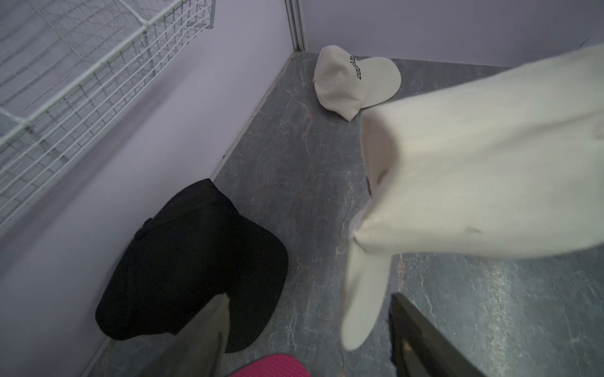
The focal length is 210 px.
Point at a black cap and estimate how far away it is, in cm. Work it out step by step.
Location: (198, 253)
Edge pixels: (130, 242), (269, 318)
Size in the image = √((269 − 130)² + (318 − 242)²) = 158 px
True size ≈ 21.1 cm
Distance from the camera = focal length × true size ÷ size in the image = 210 × 21.1 ÷ 158 = 28.0 cm
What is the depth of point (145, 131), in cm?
36.1
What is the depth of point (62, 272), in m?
0.304
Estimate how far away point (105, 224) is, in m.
0.337
